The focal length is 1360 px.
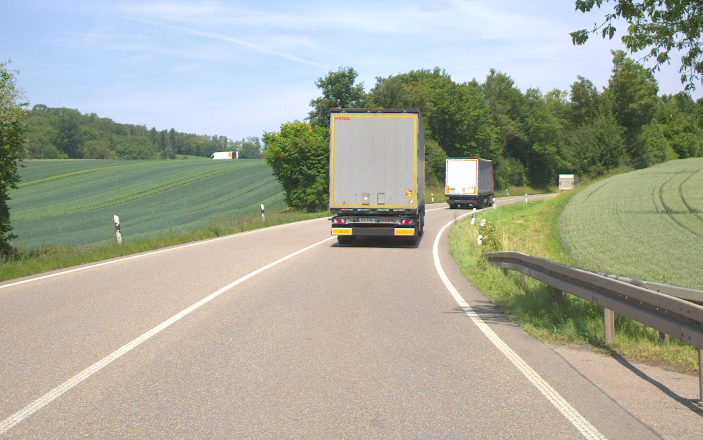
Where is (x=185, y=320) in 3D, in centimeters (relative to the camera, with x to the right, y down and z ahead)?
(-198, 119, 1628)

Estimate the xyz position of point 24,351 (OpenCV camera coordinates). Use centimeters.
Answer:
(-316, 126, 1315)

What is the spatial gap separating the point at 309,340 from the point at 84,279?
11084mm

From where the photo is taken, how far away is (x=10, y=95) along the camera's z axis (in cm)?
3834

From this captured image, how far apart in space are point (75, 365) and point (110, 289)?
9752mm

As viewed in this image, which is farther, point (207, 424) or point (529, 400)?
point (529, 400)

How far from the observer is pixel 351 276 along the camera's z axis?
25.4 metres

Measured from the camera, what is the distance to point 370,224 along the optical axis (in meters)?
39.2

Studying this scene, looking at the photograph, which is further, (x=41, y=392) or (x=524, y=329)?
(x=524, y=329)

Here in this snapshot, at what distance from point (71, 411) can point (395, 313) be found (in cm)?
863

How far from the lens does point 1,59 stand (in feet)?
130

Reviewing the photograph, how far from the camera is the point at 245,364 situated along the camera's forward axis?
12.2 metres

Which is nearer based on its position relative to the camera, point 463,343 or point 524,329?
point 463,343

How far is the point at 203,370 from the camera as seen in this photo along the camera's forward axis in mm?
11846

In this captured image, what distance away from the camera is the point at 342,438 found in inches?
335

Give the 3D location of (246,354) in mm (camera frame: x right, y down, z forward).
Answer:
(-998, 1269, 12914)

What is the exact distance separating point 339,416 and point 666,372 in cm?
390

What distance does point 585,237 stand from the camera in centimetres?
7064

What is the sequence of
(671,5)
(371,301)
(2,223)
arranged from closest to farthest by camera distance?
(671,5)
(371,301)
(2,223)

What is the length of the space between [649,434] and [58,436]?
3.74m

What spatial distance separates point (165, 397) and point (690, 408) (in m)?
3.88

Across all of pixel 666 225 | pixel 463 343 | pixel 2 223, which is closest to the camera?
pixel 463 343

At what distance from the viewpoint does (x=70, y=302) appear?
18993 millimetres
